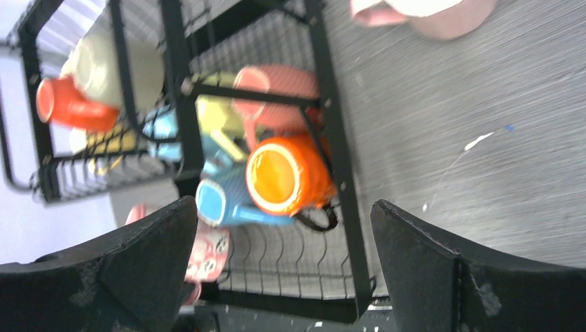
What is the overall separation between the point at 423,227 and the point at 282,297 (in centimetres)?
37.2

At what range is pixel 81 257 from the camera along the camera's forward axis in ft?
0.24

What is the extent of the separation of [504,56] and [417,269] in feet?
0.93

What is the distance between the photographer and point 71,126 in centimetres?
30.0

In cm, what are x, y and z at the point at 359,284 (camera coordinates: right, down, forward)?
(7.8, 12.8, 33.1)

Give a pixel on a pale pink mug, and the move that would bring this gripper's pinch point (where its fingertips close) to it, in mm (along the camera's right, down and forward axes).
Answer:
(449, 22), offset (134, -139, 94)

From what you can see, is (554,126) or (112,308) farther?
(554,126)

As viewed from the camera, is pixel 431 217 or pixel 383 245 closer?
pixel 383 245

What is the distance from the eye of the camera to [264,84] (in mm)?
290

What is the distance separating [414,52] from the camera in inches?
12.95

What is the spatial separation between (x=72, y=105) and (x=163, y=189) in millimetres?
360

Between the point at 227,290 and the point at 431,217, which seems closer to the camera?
the point at 431,217

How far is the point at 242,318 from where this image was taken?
526 millimetres

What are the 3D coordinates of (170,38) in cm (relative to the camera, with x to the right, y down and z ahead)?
(-7.5, -8.3, 18.7)

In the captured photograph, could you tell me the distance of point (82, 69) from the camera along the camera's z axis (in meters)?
0.24

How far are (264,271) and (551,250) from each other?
0.35m

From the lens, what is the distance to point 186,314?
0.61m

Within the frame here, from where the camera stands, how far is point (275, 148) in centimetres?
31.2
